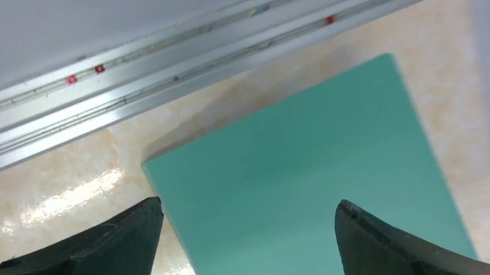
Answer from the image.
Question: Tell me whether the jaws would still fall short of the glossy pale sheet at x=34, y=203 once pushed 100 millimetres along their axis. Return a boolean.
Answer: False

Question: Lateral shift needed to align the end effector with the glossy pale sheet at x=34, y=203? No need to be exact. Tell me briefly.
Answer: 198 millimetres left, more or less.

